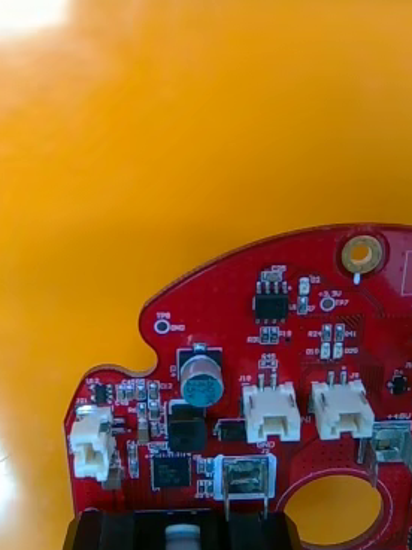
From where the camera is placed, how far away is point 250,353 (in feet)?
0.332

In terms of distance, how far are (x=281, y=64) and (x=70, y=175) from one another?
4.6 centimetres

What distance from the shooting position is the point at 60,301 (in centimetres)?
12.5

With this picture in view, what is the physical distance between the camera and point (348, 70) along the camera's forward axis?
0.112 metres

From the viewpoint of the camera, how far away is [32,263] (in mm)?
122

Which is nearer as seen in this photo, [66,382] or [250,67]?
[250,67]

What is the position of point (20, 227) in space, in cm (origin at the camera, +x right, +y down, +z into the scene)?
(-3.8, -1.0, 11.9)

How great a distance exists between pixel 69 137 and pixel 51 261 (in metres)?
0.026

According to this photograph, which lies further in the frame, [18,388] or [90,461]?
[18,388]

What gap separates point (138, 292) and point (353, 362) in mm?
47

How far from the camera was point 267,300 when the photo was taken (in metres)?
0.097

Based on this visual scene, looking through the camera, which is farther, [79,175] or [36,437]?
[36,437]

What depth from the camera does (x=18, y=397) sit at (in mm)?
133

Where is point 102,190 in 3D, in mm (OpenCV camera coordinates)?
(-21, -17, 117)

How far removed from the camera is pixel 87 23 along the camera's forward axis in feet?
0.348

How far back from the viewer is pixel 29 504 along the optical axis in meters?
0.143

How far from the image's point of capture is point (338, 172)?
0.119 metres

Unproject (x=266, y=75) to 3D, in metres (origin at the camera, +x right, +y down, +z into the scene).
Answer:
(0.012, -0.038, 0.111)

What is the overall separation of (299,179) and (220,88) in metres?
0.024

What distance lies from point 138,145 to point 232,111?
0.77 inches
